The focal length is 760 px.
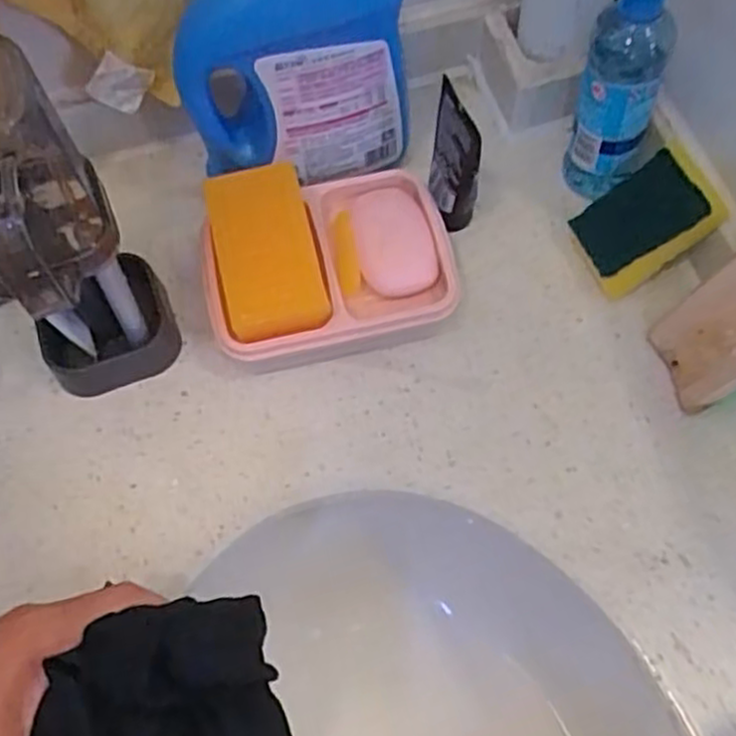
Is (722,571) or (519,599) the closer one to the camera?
(722,571)

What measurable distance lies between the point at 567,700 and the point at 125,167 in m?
0.501

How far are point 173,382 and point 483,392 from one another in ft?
0.656

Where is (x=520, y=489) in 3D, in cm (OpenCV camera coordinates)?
(9.1, 7.3, 45.3)

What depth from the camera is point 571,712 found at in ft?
1.761

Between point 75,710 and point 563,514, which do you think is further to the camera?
point 563,514

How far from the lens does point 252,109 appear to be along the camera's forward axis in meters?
0.465

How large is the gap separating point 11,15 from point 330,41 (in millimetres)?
189

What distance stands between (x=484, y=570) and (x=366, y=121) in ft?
1.013

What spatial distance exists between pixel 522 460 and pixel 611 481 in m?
0.053

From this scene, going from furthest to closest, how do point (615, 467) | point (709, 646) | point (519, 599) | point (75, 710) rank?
point (519, 599) → point (615, 467) → point (709, 646) → point (75, 710)

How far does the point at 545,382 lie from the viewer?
1.592 feet

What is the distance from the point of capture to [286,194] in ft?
1.507

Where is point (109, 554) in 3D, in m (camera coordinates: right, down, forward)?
(-0.152, 0.110, 0.447)

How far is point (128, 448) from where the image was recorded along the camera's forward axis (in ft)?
1.561

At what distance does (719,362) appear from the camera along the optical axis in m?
0.443

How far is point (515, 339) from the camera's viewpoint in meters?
0.498

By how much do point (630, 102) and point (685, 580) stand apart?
0.932ft

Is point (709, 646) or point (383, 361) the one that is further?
point (383, 361)

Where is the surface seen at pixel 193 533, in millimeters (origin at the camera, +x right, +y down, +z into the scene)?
(-104, 98, 451)

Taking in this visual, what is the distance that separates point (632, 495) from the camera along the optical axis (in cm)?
45.1

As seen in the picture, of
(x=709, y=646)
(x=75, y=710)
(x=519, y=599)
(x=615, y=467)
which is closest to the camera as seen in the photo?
(x=75, y=710)

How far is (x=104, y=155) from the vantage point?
564 mm
